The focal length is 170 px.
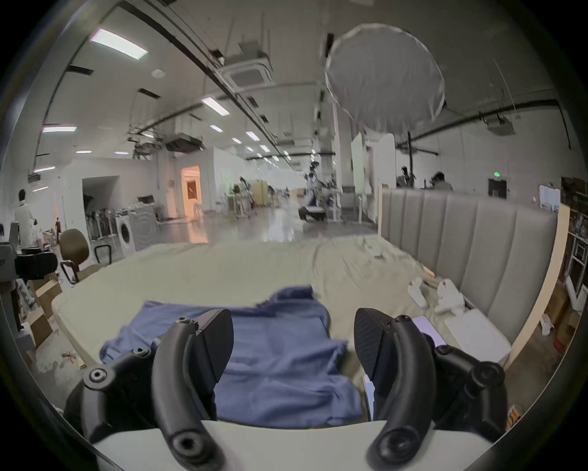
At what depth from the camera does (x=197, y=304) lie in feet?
1.683

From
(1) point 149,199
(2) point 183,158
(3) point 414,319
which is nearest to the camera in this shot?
(3) point 414,319

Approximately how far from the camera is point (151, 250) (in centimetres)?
110.2

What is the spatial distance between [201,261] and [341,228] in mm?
3077

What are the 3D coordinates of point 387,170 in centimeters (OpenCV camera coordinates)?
(163.7, -115.0, 263.2)

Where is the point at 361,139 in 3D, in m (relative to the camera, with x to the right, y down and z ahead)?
(1.579, -2.261, 3.508)

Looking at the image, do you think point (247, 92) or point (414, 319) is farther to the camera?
point (247, 92)

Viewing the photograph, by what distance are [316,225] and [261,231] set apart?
4.061 ft

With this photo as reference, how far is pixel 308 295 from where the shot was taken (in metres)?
0.548

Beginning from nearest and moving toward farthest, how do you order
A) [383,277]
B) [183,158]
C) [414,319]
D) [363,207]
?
1. [414,319]
2. [383,277]
3. [363,207]
4. [183,158]

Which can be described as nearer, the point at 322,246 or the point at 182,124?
the point at 322,246

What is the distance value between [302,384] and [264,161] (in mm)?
8203

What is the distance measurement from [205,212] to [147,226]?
16.022 ft

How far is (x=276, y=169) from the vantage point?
24.884ft

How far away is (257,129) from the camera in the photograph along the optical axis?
680.0 centimetres

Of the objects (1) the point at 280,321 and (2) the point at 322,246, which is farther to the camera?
(2) the point at 322,246

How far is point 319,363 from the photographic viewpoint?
0.956 ft

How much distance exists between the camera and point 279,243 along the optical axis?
1159 mm

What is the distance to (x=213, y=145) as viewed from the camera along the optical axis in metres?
6.798

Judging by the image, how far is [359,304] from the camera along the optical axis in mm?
506

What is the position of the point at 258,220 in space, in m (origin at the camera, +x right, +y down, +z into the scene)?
(-1.042, -0.437, 4.993)

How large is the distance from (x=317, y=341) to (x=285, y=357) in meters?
0.088

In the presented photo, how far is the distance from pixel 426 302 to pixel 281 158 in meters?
8.083
